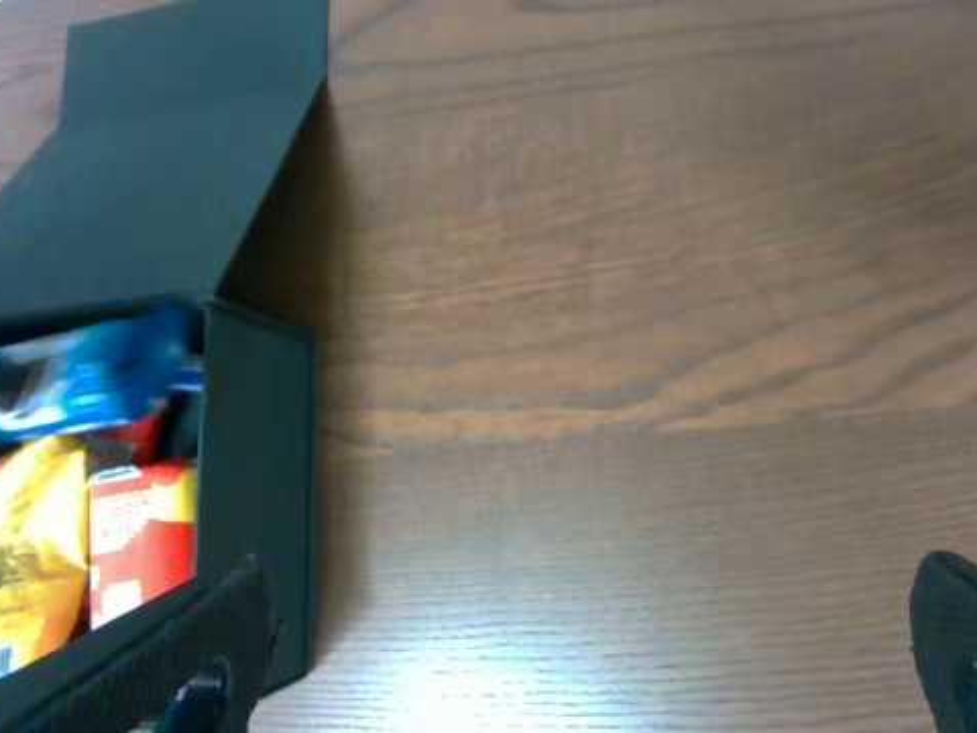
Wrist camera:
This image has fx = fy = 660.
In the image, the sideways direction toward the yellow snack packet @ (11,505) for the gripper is left.
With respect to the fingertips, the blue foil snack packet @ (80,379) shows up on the left side of the frame.
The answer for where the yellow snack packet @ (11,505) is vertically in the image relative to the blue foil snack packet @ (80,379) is down.
